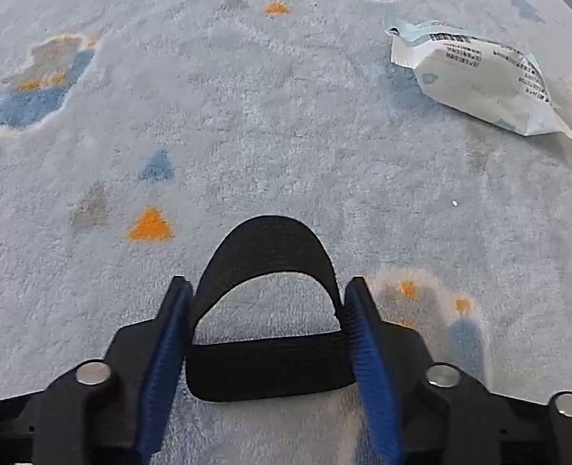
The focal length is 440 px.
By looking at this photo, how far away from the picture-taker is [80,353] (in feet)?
0.410

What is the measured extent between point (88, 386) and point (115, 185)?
106 mm

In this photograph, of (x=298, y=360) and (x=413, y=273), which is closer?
(x=298, y=360)

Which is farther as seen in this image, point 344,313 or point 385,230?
point 385,230

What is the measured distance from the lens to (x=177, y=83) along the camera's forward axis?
19.9 centimetres

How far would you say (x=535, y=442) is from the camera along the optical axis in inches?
2.63

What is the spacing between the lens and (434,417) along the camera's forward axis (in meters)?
0.073

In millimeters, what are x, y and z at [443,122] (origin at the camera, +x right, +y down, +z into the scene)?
(78, -53, 202)

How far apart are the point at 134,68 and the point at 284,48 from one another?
0.082m

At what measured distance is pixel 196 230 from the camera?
15.5 centimetres

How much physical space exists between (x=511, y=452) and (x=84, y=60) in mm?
244

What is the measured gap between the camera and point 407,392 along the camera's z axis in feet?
0.253

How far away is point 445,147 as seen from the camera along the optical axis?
0.631ft

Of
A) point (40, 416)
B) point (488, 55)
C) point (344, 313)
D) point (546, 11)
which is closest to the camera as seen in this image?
point (40, 416)

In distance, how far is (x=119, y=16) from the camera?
23.2 cm

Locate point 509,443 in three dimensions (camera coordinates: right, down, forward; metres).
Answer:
(0.041, 0.040, 0.067)

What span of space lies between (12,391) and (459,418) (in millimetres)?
126

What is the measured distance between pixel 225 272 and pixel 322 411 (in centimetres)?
5.2

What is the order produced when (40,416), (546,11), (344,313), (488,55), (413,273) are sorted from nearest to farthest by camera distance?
(40,416)
(344,313)
(413,273)
(488,55)
(546,11)

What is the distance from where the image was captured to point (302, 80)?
20.9cm

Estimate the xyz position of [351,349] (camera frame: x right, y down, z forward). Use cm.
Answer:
(1.7, 3.1, 11.3)

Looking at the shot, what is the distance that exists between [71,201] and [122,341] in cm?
8.9

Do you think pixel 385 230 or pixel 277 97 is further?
pixel 277 97
